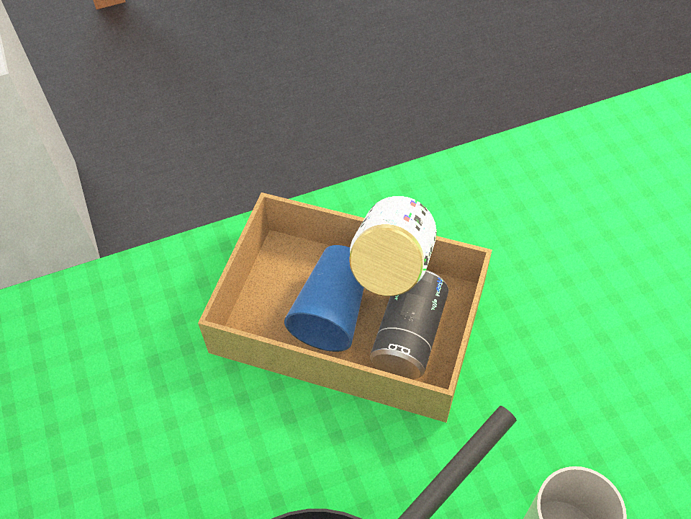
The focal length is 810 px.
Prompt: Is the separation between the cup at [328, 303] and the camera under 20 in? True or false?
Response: false

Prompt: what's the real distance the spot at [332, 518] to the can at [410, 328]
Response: 9.5 in

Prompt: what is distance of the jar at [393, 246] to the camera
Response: 34.5 in

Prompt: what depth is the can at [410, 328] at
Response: 36.5 in

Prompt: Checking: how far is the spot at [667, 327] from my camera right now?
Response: 39.2 in

